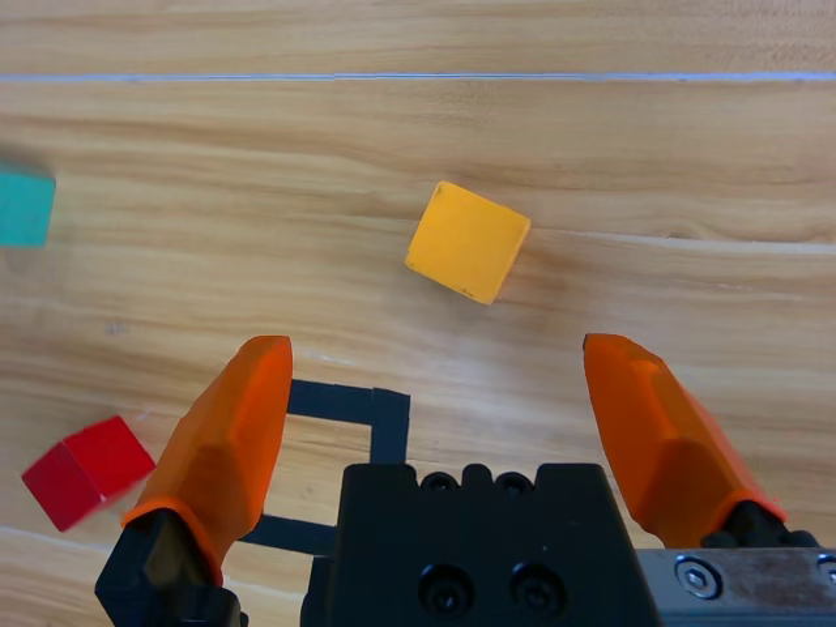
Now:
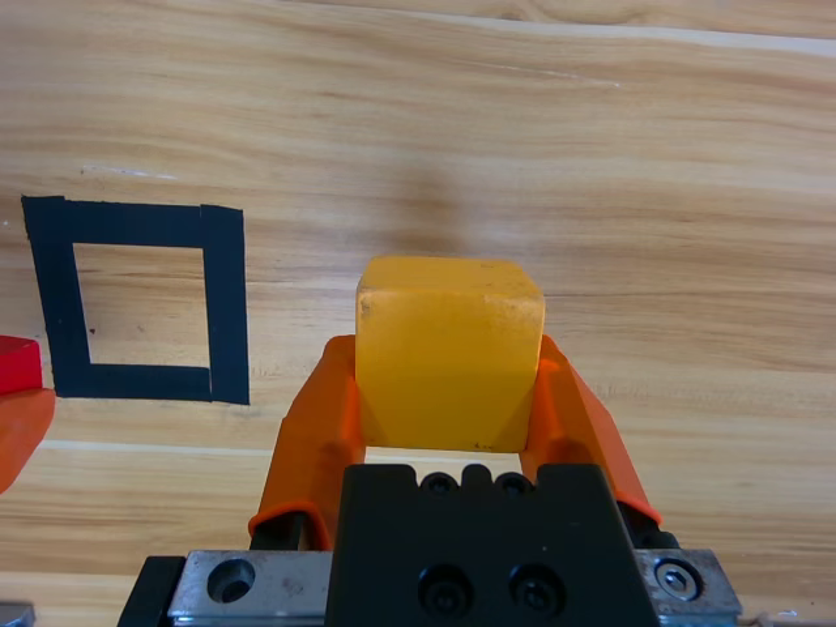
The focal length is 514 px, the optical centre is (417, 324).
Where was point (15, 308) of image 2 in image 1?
hidden
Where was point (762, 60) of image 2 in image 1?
out of view
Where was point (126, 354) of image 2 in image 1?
[293, 510]
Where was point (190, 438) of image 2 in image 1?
hidden
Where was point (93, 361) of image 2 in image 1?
[265, 512]
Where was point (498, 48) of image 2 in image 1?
[666, 263]
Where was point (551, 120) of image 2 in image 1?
[723, 330]
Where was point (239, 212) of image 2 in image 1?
[407, 397]
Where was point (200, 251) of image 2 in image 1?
[369, 428]
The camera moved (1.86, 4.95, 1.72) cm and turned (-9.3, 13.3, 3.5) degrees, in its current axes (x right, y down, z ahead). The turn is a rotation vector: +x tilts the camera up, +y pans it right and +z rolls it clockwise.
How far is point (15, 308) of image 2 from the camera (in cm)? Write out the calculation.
Match in image 1: hidden, so can't triangulate
Estimated depth ≈ 25.2 cm
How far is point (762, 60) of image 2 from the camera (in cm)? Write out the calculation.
Match in image 1: out of view, so can't triangulate
Estimated depth ≈ 22.4 cm
